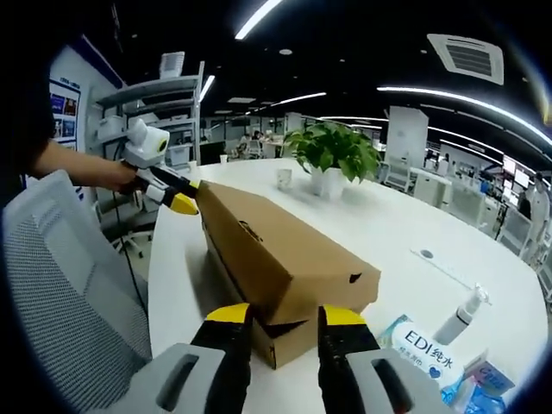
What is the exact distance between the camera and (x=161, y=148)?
0.819 ft

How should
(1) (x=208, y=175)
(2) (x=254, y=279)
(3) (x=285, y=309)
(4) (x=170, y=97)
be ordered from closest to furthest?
(3) (x=285, y=309)
(2) (x=254, y=279)
(1) (x=208, y=175)
(4) (x=170, y=97)

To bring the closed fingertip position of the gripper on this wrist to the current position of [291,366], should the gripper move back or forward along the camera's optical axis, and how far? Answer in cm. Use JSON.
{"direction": "forward", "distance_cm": 3.9}

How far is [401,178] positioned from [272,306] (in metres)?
3.380

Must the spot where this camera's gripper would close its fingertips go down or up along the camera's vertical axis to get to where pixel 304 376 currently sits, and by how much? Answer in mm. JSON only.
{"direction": "down", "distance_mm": 125}

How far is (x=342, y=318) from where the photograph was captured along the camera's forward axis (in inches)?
3.42

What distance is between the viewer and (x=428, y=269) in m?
0.319

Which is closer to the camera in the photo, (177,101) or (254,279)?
(254,279)

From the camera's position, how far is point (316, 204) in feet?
2.110

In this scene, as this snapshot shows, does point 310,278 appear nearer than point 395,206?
Yes

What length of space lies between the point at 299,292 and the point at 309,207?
1.732 ft

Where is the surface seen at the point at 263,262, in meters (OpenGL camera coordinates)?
(-0.015, -0.028, -0.121)

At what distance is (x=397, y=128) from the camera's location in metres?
4.216

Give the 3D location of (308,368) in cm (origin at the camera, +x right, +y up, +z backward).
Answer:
(2.7, -17.6, -16.4)

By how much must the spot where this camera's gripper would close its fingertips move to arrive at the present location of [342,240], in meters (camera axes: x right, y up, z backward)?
(0.131, 0.009, -0.306)

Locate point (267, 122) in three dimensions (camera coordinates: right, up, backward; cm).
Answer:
(-64.8, 366.8, -599.4)

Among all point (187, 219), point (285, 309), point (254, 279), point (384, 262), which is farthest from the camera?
point (187, 219)

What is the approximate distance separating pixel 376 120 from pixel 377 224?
6.143 metres

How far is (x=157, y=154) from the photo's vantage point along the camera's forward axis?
0.809 ft

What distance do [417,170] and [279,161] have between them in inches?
102.23

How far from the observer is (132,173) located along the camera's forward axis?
0.714ft

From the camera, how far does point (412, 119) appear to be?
12.242 ft

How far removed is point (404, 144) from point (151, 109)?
20.811ft

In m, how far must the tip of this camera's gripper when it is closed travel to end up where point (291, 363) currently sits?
0.124

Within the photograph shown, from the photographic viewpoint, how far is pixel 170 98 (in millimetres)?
2200

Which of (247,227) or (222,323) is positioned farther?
(247,227)

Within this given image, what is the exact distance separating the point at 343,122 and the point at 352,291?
22.668 feet
